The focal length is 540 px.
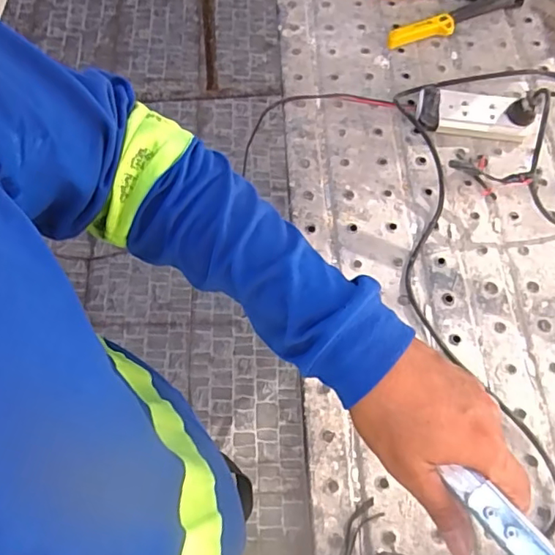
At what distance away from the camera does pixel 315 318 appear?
30.9cm

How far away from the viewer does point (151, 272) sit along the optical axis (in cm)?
166.5

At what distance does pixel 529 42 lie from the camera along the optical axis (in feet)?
2.805

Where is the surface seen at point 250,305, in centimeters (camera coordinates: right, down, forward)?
(-1.7, 1.8, 34.0)

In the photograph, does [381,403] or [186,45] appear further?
[186,45]

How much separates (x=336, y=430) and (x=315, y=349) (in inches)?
12.02

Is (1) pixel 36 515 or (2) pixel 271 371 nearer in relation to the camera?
(1) pixel 36 515

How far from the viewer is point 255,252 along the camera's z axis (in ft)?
1.087

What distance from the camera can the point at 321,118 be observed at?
769mm

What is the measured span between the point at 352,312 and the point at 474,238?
0.442m

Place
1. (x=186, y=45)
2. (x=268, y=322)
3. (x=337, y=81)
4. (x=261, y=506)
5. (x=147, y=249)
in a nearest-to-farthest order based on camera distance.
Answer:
(x=268, y=322) < (x=147, y=249) < (x=337, y=81) < (x=261, y=506) < (x=186, y=45)

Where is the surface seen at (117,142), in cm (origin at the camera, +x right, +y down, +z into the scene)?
(-9.8, -8.3, 33.2)

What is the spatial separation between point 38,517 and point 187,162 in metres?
0.225

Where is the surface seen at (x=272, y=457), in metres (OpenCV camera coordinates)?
(-0.015, 0.485, 1.458)

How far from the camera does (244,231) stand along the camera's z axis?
0.339 metres

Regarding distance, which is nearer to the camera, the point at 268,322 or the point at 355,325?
the point at 355,325

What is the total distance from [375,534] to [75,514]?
1.282 feet

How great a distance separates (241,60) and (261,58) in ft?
0.263

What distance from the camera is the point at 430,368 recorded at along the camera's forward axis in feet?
1.035

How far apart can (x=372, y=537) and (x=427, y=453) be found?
0.296 metres

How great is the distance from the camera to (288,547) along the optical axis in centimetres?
136.7

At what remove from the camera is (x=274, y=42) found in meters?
2.177

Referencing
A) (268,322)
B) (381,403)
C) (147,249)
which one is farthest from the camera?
(147,249)
